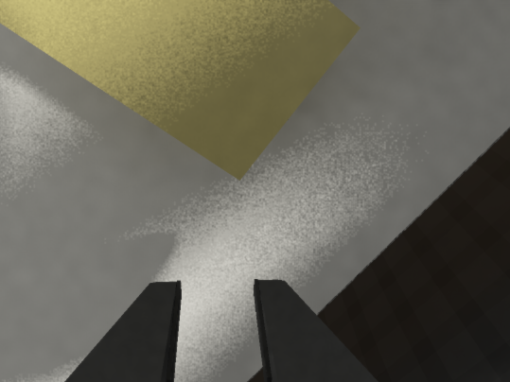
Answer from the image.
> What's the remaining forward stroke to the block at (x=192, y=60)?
8mm
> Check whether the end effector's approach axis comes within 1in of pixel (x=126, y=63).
nope
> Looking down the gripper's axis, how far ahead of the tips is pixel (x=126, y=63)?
9mm
